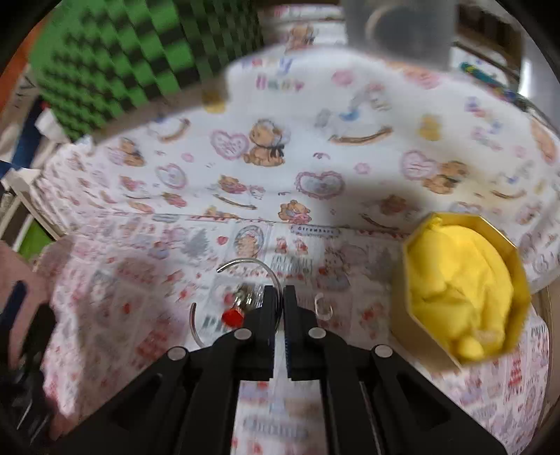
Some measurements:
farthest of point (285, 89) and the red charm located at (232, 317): red charm located at (232, 317)
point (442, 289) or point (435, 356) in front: point (435, 356)
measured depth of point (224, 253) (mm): 190
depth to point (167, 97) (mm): 107
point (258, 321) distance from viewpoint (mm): 91
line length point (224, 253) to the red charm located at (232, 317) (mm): 65
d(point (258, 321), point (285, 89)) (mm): 120
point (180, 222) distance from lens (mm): 221
